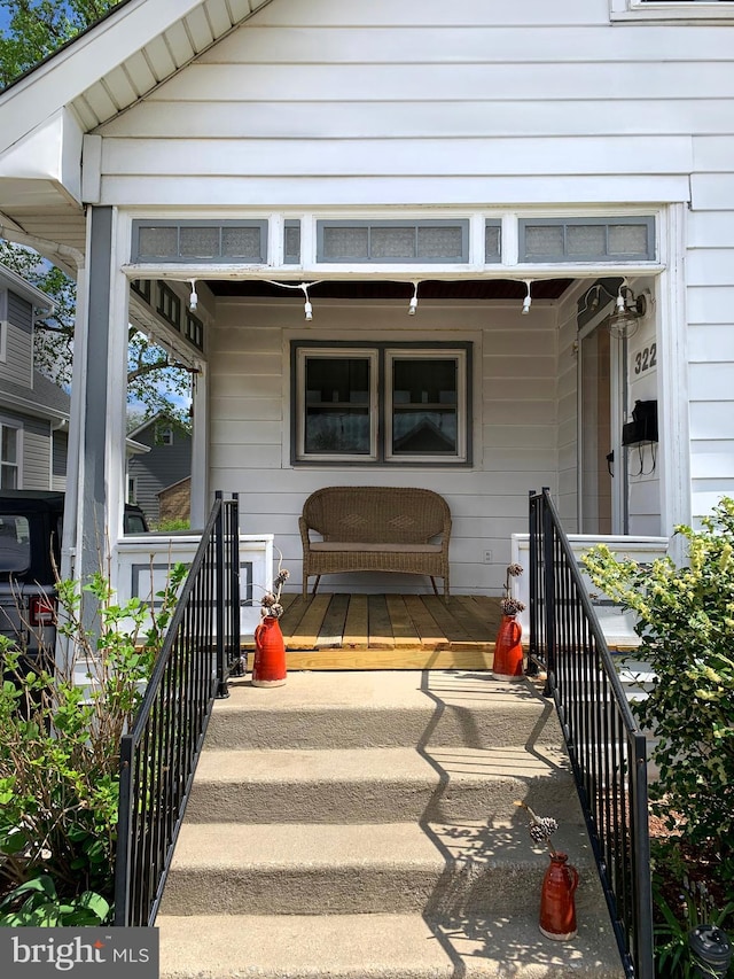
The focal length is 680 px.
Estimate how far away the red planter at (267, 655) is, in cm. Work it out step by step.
Endpoints: (268, 615), (268, 687)
Actual size ≈ 34.3 cm
Size in pixels = 687 - 615 = 72 px
Depth = focal length · actual size / size in pixels = 680 · 34.3 / 72 = 323.9 cm
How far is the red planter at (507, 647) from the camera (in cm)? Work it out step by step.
Endpoints: (508, 615), (507, 680)
Actual size ≈ 32.0 cm
Size in pixels = √((508 - 507)² + (680 - 615)²) = 65 px
Depth = focal length · actual size / size in pixels = 680 · 32.0 / 65 = 334.8 cm
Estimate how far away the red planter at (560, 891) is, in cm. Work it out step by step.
Endpoints: (559, 852), (557, 940)
Actual size ≈ 27.6 cm
Size in pixels = √((559 - 557)² + (940 - 852)²) = 88 px
Depth = focal length · actual size / size in pixels = 680 · 27.6 / 88 = 213.3 cm
